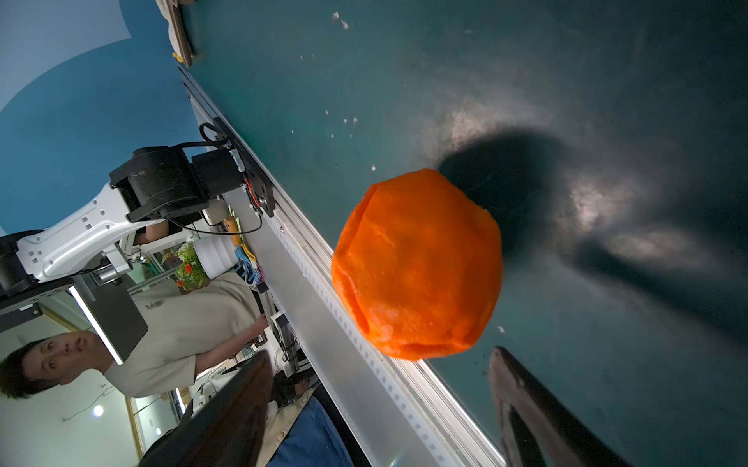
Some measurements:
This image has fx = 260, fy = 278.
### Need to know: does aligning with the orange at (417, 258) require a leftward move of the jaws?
no

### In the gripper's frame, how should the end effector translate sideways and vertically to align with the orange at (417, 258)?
right 13 mm, up 38 mm

